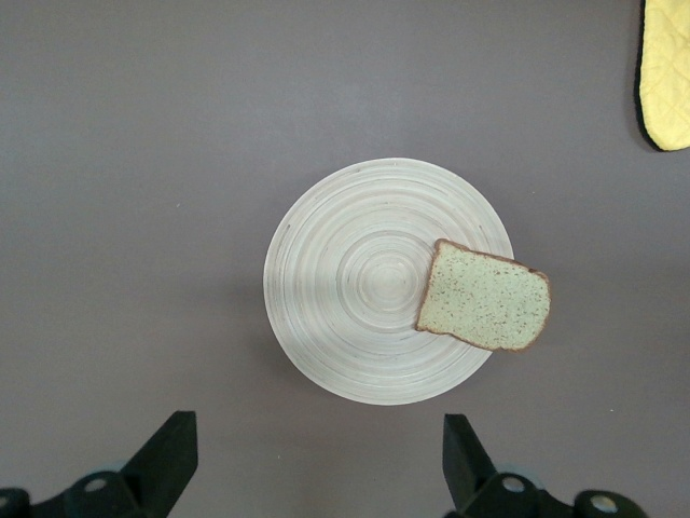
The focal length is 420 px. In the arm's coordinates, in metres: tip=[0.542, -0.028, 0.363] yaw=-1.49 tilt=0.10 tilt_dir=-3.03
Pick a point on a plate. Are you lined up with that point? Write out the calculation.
Plate: at (350, 250)
Going straight down, the gripper lands at: (338, 260)
Gap right in the image ≈ 0.015 m
Gap up in the image ≈ 0.011 m
Image right, in the arm's axes = (cos(yaw), sin(yaw)) = (cos(-1.49), sin(-1.49)) = (0.081, -0.997)
Image up, in the arm's axes = (-sin(yaw), cos(yaw)) = (0.997, 0.081)
Move = gap right × image right + gap up × image up = 0.015 × (0.081, -0.997) + 0.011 × (0.997, 0.081) = (0.012, -0.014) m
New position = tip + move = (0.542, -0.028) + (0.012, -0.014) = (0.554, -0.042) m
Distance to move = √(0.012² + (-0.014)²) = 0.018 m
Lined up (within 0.02 m)? 0.018 < 0.02, so yes
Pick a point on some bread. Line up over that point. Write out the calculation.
Bread: at (485, 299)
Going straight down, the gripper lands at: (338, 260)
Gap right in the image ≈ 0.171 m
Gap up in the image ≈ -0.044 m
Image right, in the arm's axes = (cos(yaw), sin(yaw)) = (cos(-1.49), sin(-1.49)) = (0.081, -0.997)
Image up, in the arm's axes = (-sin(yaw), cos(yaw)) = (0.997, 0.081)
Move = gap right × image right + gap up × image up = 0.171 × (0.081, -0.997) + (-0.044) × (0.997, 0.081) = (-0.030, -0.174) m
New position = tip + move = (0.542, -0.028) + (-0.030, -0.174) = (0.512, -0.202) m
Distance to move = √((-0.030)² + (-0.174)²) = 0.177 m
Already lined up (within 0.02 m)? 0.177 ≥ 0.02, so no
